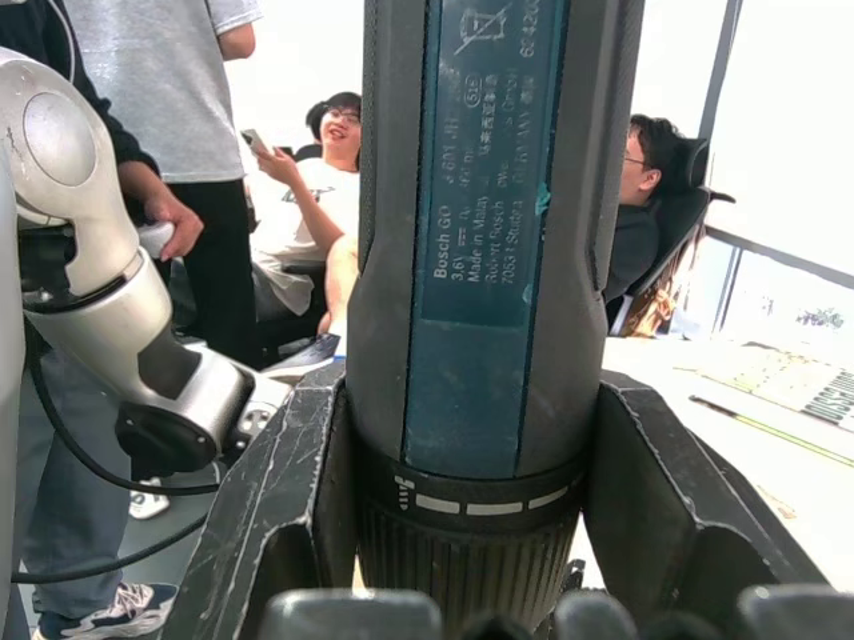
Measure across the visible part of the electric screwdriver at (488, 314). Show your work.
True span ≈ 3.5 cm
Opposite edges: (349, 307), (605, 321)
Span in the image = √((605 − 349)² + (321 − 307)²) = 256 px
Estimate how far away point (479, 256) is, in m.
0.064
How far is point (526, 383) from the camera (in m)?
0.068
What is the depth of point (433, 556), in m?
0.076
